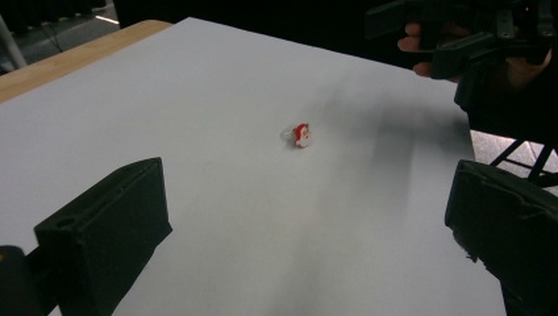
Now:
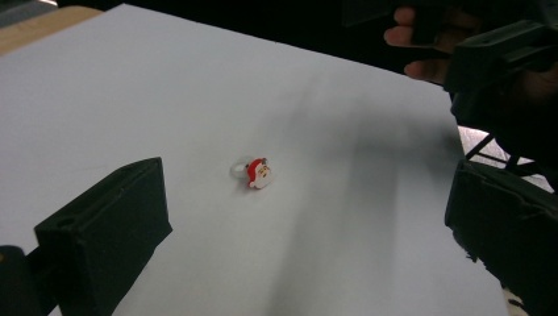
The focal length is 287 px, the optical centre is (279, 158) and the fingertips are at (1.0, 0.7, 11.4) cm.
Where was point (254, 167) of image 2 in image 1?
[300, 129]
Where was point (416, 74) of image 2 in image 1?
[423, 72]
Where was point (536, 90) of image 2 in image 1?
[516, 81]
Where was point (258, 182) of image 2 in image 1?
[302, 141]
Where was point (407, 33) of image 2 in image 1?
[415, 41]
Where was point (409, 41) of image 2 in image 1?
[418, 47]
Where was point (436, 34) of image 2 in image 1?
[437, 42]
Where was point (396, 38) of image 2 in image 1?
[407, 45]
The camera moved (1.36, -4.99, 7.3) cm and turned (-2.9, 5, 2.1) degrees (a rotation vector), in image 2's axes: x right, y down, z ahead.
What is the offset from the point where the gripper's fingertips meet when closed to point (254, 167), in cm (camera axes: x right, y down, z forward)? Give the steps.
In image 1: (300, 129)
Lens distortion: small
Without the rotation = (300, 129) rotated by (2.9, -5, -2.1) degrees = (274, 114)
Disparity in y = 114 - 167 = -53 px
Pixels from centre = 114 - 158 = -44 px
Depth = (focal length × move down - pixels from centre × move ahead) / disparity = (287 × (-4.99) - (-44) × 7.3) / (-53) = (-1432.13 - (-321.2)) / (-53) = -1110.93 / (-53) = 21.0 cm
Right of the camera = (x - centre x) × depth / focal length = (254 - 279) × 21.0 / 287 = -1.8 cm
Down from the camera = (y - centre y) × depth / focal length = (167 - 158) × 21.0 / 287 = 0.7 cm
Offset = (right, down, depth) - fingertips = (-1.8, 0.7, 21.0) - (1.0, 0.7, 11.4) = (-2.8, 0.0, 9.6) cm
Between the fingers? no
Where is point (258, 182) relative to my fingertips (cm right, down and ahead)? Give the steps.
In image 1: (302, 141)
Lens distortion: small
Without the rotation = (302, 141) rotated by (2.9, -5, -2.1) degrees = (276, 126)
Disparity in y = 126 - 182 = -56 px
Pixels from centre = 126 - 158 = -32 px
Depth = (focal length × move down - pixels from centre × move ahead) / disparity = (287 × (-4.99) - (-32) × 7.3) / (-56) = (-1432.13 - (-233.6)) / (-56) = -1198.53 / (-56) = 21.4 cm
Right of the camera = (x - centre x) × depth / focal length = (258 - 279) × 21.4 / 287 = -1.6 cm
Down from the camera = (y - centre y) × depth / focal length = (182 - 158) × 21.4 / 287 = 1.8 cm
Offset = (right, down, depth) - fingertips = (-1.6, 1.8, 21.4) - (1.0, 0.7, 11.4) = (-2.6, 1.1, 10.0) cm
Between the fingers? no
